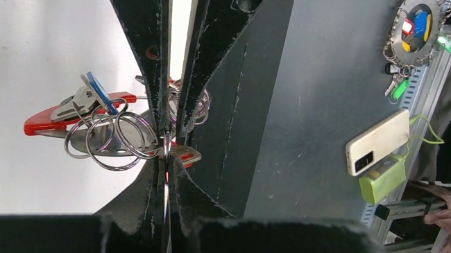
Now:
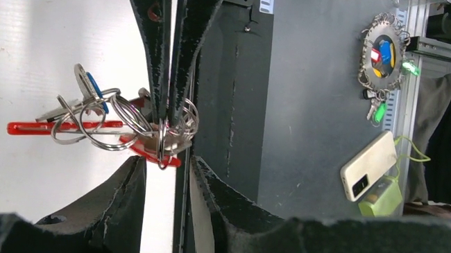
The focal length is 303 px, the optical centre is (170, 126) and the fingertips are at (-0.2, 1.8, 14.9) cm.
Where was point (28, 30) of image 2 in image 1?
out of view
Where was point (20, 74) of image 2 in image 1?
[25, 25]
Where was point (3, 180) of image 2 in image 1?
[9, 128]
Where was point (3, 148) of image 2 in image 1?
[9, 96]
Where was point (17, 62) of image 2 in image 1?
[22, 13]
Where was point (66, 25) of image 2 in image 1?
out of view
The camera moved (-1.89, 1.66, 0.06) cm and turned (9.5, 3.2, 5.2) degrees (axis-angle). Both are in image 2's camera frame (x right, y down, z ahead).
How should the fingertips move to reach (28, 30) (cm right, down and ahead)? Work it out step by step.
Same point in image 1: out of view, so can't triangulate
Depth by eye ≈ 32.6 cm
Right of the camera = (x − centre x) × depth ÷ focal length = (28 − 170) × 32.6 ÷ 303 = -15.3 cm
Down from the camera = (y − centre y) × depth ÷ focal length = (30 − 126) × 32.6 ÷ 303 = -10.3 cm
Offset = (right, down, depth) − fingertips = (-15.3, -10.3, 32.6) − (-0.2, 1.8, 14.9) = (-15.1, -12.1, 17.7) cm
Between the fingers? no
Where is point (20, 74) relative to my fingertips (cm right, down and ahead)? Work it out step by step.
Same point in image 1: (25, 25)
Lens distortion: small
With the camera's turn undone = (25, 25) rotated by (-9.5, -3.2, -5.2) degrees = (3, 90)
Shift in x = 3 − 20 = -17 px
Pixels from centre = 3 − 170 = -167 px
Depth = (focal length × move right − pixels from centre × move ahead) ÷ shift = (303 × (-1.89) − (-167) × 0.06) ÷ (-17) = (-572.67 − (-10.02)) ÷ (-17) = -562.65 ÷ (-17) = 33.1 cm
Right of the camera = (x − centre x) × depth ÷ focal length = (20 − 170) × 33.1 ÷ 303 = -16.4 cm
Down from the camera = (y − centre y) × depth ÷ focal length = (74 − 126) × 33.1 ÷ 303 = -5.7 cm
Offset = (right, down, depth) − fingertips = (-16.4, -5.7, 33.1) − (-0.2, 1.8, 14.9) = (-16.2, -7.5, 18.2) cm
Between the fingers? no
